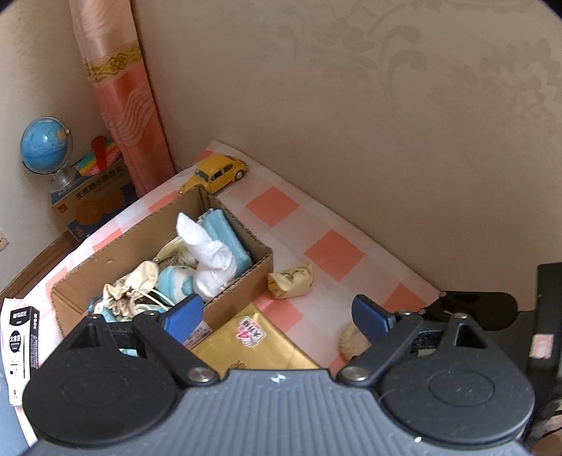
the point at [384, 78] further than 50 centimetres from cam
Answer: No.
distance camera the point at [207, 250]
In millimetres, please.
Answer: 212 millimetres.
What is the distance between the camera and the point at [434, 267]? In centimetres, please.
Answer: 27.3 centimetres.
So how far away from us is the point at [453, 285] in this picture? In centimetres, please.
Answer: 26.0 centimetres.
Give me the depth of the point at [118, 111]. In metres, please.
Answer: 0.549 metres.
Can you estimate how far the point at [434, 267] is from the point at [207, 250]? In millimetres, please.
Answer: 255 millimetres.
